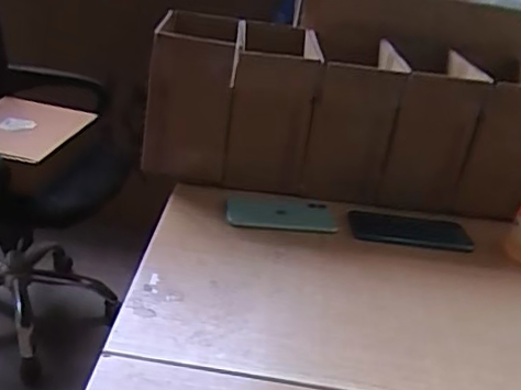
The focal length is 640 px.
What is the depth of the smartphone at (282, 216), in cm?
86.9
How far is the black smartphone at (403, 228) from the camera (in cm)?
86.8
